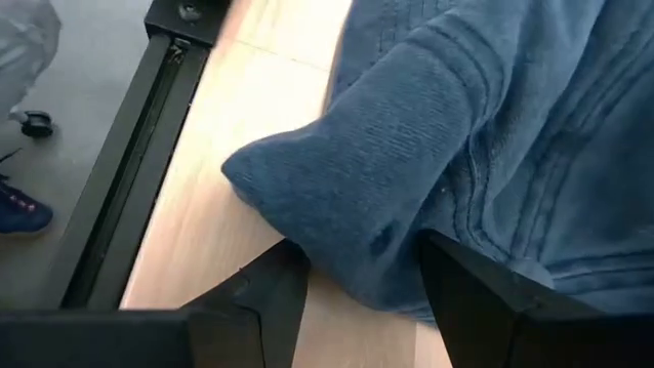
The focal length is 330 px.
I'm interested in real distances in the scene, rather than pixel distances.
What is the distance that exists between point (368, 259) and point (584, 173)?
3.50 inches

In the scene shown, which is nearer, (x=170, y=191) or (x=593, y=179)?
(x=170, y=191)

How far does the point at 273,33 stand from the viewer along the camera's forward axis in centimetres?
12.2

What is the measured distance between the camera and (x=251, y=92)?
0.11 m

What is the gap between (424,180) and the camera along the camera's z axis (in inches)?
3.44

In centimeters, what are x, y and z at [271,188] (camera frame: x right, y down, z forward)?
(-1.4, 0.1, 8.2)

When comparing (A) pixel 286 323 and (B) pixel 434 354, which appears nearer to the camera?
(A) pixel 286 323

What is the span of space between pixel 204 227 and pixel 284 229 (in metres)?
0.03

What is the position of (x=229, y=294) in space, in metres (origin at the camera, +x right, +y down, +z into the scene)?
(-0.019, 0.022, 0.064)

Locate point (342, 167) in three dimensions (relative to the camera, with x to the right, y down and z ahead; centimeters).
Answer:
(0.4, -0.4, 8.3)

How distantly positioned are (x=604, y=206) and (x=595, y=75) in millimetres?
46

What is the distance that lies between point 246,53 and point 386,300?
95 millimetres

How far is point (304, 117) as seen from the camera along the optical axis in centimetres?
11.7

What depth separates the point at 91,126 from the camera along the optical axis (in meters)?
0.78

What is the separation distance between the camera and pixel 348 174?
0.08 m

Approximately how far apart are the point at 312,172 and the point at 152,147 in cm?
5.1

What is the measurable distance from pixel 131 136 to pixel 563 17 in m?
0.13

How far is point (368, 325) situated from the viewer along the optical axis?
0.10 m

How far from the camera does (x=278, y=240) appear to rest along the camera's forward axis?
102mm

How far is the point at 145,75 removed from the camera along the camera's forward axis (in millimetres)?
103
